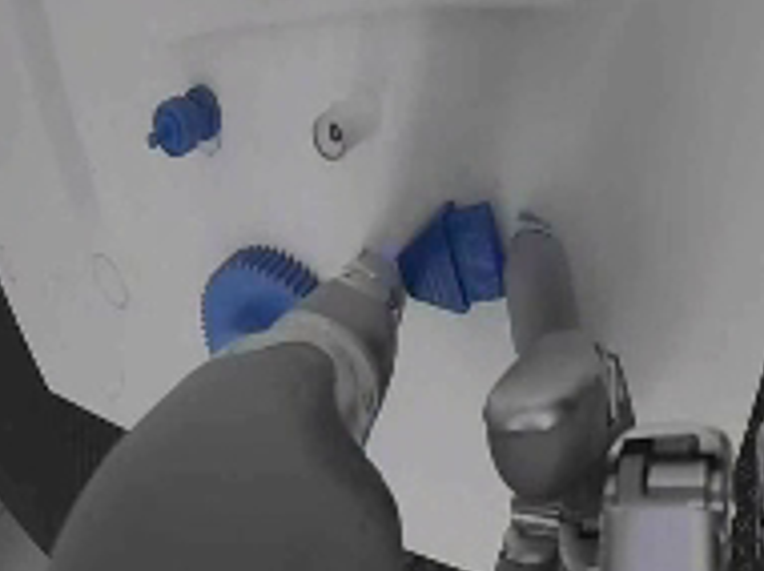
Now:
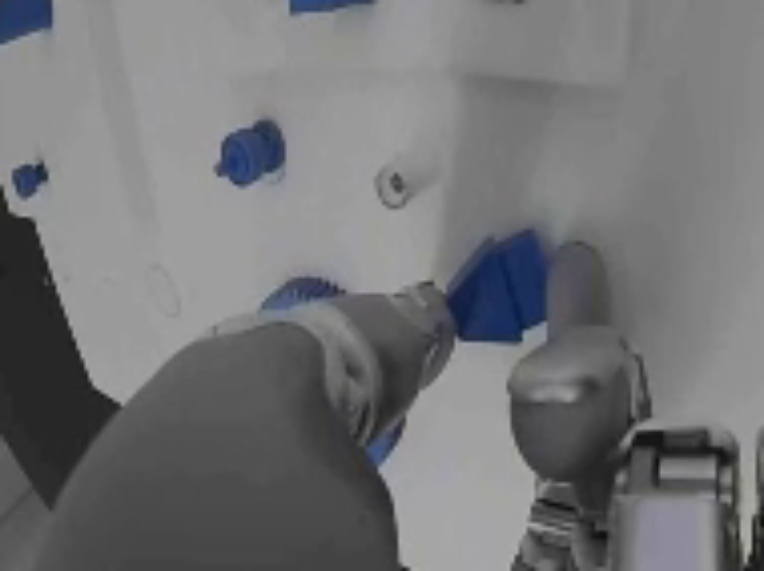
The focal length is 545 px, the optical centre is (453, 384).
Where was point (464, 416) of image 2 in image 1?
[422, 375]
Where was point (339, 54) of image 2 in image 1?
[268, 4]
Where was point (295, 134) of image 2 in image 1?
[229, 96]
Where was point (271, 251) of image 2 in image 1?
[213, 224]
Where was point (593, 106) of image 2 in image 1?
[536, 31]
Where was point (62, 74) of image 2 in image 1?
out of view
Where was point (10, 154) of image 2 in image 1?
out of view
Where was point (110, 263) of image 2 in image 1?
[54, 258]
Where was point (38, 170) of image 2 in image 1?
out of view
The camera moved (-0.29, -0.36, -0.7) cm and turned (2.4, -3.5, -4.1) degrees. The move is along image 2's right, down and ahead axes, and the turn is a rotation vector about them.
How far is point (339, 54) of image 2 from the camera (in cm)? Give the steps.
Match in image 1: (268, 4)
Lens distortion: too large to triangulate
Depth by eye ≈ 12.0 cm
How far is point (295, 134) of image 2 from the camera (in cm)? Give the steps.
Match in image 1: (229, 96)
Lens distortion: too large to triangulate
Depth by eye ≈ 14.7 cm
